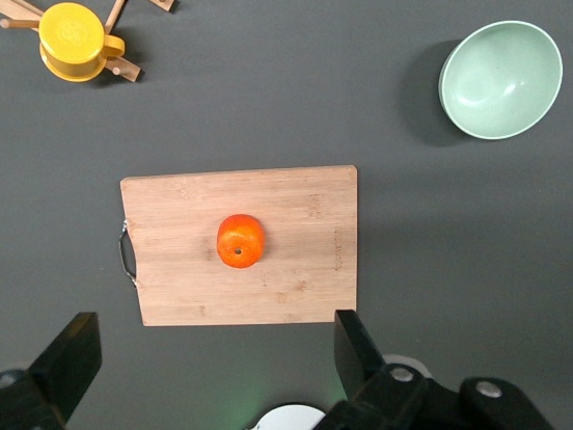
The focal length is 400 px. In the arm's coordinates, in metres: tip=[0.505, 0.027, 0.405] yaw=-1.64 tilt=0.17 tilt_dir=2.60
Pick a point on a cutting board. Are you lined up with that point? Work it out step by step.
Cutting board: at (301, 279)
Where the gripper would land: (259, 158)
Gap right in the image ≈ 0.061 m
Gap up in the image ≈ -0.179 m
Image right, in the arm's axes = (cos(yaw), sin(yaw)) = (cos(-1.64), sin(-1.64)) = (-0.069, -0.998)
Image up, in the arm's axes = (-sin(yaw), cos(yaw)) = (0.998, -0.069)
Move = gap right · image right + gap up · image up = 0.061 · (-0.069, -0.998) + (-0.179) · (0.998, -0.069) = (-0.183, -0.049) m
Target = tip + move = (0.505, 0.027) + (-0.183, -0.049) = (0.322, -0.022) m
Length of the move = √((-0.183)² + (-0.049)²) = 0.189 m
Lined up (within 0.02 m)? 0.189 ≥ 0.02, so no
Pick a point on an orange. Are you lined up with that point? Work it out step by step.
Orange: at (242, 238)
Where the gripper would land: (259, 158)
Gap right in the image ≈ -0.021 m
Gap up in the image ≈ -0.092 m
Image right, in the arm's axes = (cos(yaw), sin(yaw)) = (cos(-1.64), sin(-1.64)) = (-0.069, -0.998)
Image up, in the arm's axes = (-sin(yaw), cos(yaw)) = (0.998, -0.069)
Move = gap right · image right + gap up · image up = -0.021 · (-0.069, -0.998) + (-0.092) · (0.998, -0.069) = (-0.090, 0.027) m
Target = tip + move = (0.505, 0.027) + (-0.090, 0.027) = (0.415, 0.054) m
Length of the move = √((-0.090)² + 0.027²) = 0.094 m
Lined up (within 0.02 m)? 0.094 ≥ 0.02, so no
